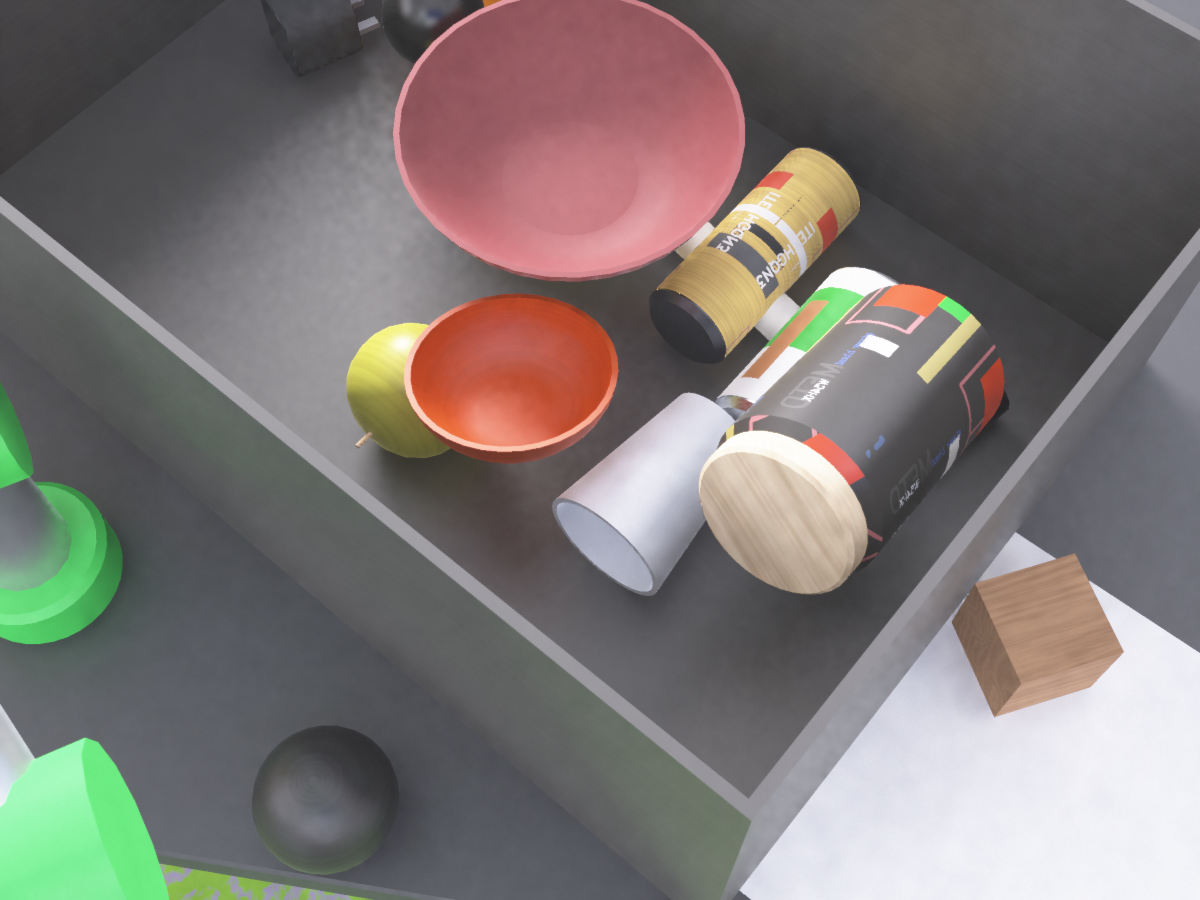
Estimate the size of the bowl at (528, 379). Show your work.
Real size ≈ 10.3 cm
Edge pixels: (404, 379), (616, 379)
Size in pixels = 616 - 404 = 212 px
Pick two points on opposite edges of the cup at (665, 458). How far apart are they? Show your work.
Real size ≈ 10.5 cm
Edge pixels: (593, 564), (706, 398)
Size in pixels = √((706 - 593)² + (564 - 398)²) = 201 px
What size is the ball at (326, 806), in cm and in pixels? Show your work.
Real size ≈ 6.5 cm
Edge pixels: (326, 725), (326, 873)
Size in pixels = 873 - 725 = 148 px
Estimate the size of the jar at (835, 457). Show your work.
Real size ≈ 15.5 cm
Edge pixels: (734, 559), (975, 319)
Size in pixels = √((975 - 734)² + (559 - 319)²) = 340 px
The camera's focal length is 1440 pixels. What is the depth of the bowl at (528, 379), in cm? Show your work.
Distance from the camera = focal length · real size / size in pixels = 1440 · 10.3 / 212 = 70.0 cm
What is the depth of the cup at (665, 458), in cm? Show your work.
Distance from the camera = focal length · real size / size in pixels = 1440 · 10.5 / 201 = 75.2 cm
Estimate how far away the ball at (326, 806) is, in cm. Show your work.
Distance from the camera = focal length · real size / size in pixels = 1440 · 6.5 / 148 = 63.2 cm
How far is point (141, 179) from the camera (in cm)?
86.4
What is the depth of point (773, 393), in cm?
62.0
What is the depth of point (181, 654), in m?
0.729
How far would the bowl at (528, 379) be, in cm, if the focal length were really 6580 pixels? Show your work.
Distance from the camera = focal length · real size / size in pixels = 6580 · 10.3 / 212 = 319.7 cm
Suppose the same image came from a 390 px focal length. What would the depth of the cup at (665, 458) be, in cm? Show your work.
Distance from the camera = focal length · real size / size in pixels = 390 · 10.5 / 201 = 20.4 cm
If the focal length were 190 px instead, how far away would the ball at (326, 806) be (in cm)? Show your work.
Distance from the camera = focal length · real size / size in pixels = 190 · 6.5 / 148 = 8.3 cm
